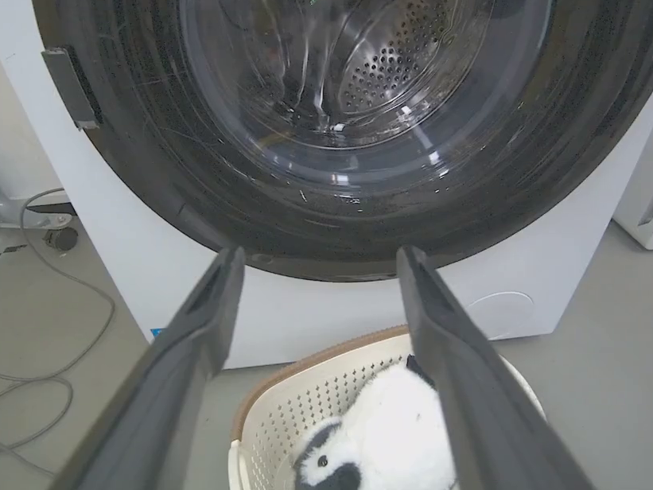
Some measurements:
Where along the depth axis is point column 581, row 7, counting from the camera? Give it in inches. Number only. 11.3
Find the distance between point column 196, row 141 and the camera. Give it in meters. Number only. 0.348
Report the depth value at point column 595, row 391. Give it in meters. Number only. 0.562
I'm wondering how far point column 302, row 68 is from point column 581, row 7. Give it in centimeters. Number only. 23.6
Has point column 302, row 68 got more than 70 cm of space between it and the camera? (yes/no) no
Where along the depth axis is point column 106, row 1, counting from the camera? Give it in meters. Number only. 0.268
